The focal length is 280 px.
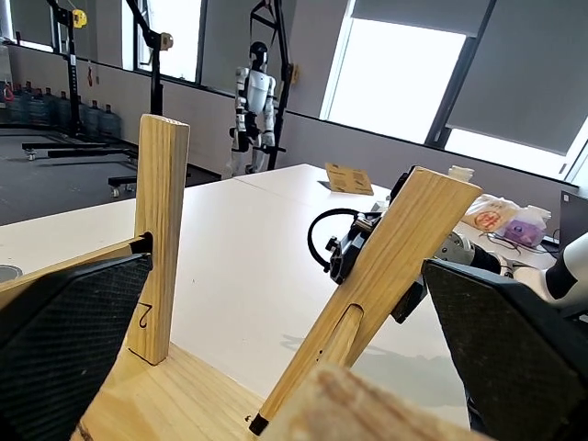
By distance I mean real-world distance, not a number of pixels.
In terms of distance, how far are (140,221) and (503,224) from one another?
113.1cm

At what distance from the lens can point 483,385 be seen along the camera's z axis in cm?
6.6

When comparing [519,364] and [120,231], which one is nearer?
[519,364]

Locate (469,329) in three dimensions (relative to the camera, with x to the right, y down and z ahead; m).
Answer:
(0.045, 0.023, 0.071)

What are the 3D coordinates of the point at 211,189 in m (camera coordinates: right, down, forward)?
(-0.224, -0.139, 0.760)

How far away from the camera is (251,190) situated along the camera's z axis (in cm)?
84.2

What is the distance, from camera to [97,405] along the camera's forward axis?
0.737 feet

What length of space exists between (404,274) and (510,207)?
107.0 cm

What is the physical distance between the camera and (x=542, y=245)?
101.1cm

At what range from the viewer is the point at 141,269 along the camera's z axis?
0.086 m

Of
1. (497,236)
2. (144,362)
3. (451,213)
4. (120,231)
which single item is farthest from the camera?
(497,236)

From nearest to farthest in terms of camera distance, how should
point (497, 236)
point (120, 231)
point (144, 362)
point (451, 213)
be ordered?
point (451, 213), point (144, 362), point (120, 231), point (497, 236)

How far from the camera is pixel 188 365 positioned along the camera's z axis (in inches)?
10.85

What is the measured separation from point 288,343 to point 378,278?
0.210m

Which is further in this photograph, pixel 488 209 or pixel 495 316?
pixel 488 209

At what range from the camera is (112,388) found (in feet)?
0.782

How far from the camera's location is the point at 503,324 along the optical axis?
2.46 inches

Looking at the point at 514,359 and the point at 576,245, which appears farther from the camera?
the point at 576,245

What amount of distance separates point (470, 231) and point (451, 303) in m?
1.076

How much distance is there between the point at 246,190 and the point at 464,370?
2.635 ft

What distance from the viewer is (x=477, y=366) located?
68mm

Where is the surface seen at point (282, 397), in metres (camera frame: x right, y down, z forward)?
(-0.009, 0.122, 0.218)
